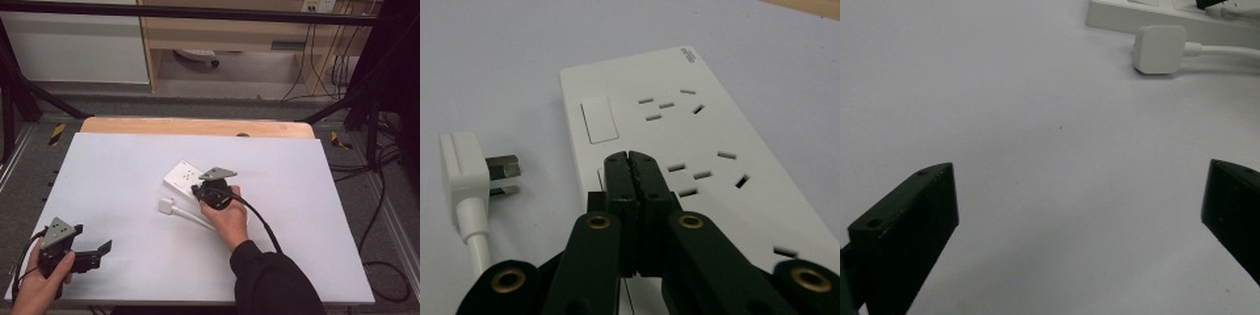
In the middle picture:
Question: What's the front-to-back distance from the white plug at x=466, y=172 to the rocker switch at x=599, y=120, relative to the camera? No need to be exact.
Answer: 3 cm

Question: distance from the surface at x=794, y=268 to the white power strip at x=692, y=151?
[a] 7 cm [b] 5 cm [c] 18 cm [d] 11 cm
Answer: [a]

Question: Please give distance of the rocker switch at x=599, y=120 from the white plug at x=466, y=172.
[a] 13 cm [b] 6 cm
Answer: [b]

Question: Is the surface at x=524, y=239 more in the foreground than the surface at x=640, y=68?
[a] No [b] Yes
Answer: [b]

Question: How much farther than the surface at x=689, y=243 is the surface at x=714, y=164 from the camera?
[a] 6 cm [b] 9 cm
Answer: [a]

Question: The white power strip at x=692, y=151: less than 9 cm from camera?
[a] No [b] Yes
Answer: [a]

Question: the surface at x=794, y=268 vs the surface at x=516, y=206, which is further away
[a] the surface at x=516, y=206 [b] the surface at x=794, y=268
Answer: [a]

